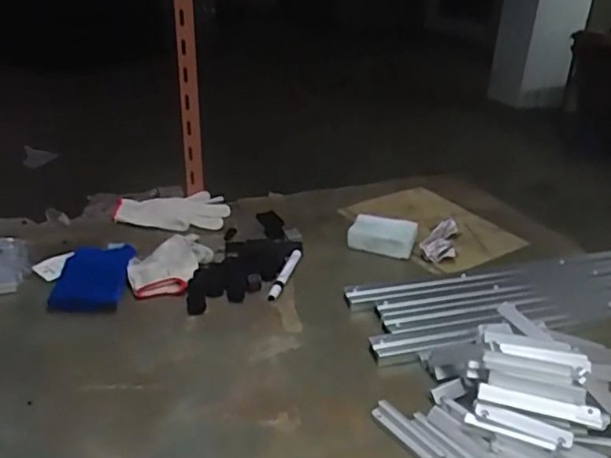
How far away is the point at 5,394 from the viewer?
2.394 ft

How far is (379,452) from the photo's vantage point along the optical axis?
667mm

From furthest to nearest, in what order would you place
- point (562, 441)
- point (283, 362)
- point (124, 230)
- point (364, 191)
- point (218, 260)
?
1. point (364, 191)
2. point (124, 230)
3. point (218, 260)
4. point (283, 362)
5. point (562, 441)

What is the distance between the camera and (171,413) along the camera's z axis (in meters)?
0.705

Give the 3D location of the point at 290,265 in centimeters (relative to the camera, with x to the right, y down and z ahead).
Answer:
(-2.6, 6.1, 100.4)

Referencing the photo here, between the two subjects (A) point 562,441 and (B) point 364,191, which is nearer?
(A) point 562,441

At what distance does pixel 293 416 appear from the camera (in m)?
0.716

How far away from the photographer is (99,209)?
1131 mm

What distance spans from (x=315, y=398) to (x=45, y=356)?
0.376 metres

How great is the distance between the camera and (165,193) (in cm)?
120.1

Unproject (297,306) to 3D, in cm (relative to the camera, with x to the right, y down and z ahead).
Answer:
(-1.3, 11.7, 90.9)

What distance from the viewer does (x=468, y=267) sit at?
3.340 ft

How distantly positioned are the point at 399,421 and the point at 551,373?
0.178 m

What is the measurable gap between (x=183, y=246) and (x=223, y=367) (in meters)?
0.290

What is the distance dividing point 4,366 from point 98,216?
1.320ft

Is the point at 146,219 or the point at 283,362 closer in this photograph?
the point at 283,362

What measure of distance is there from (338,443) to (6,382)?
0.421 metres

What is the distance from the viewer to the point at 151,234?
112.3 cm

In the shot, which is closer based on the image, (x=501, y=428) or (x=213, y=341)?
(x=501, y=428)

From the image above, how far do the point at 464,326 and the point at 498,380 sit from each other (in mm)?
172

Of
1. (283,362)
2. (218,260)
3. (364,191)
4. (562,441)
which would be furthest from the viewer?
(364,191)

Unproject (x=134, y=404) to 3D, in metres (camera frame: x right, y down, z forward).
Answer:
(-0.205, 0.210, 0.719)

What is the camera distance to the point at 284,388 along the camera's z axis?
0.758m
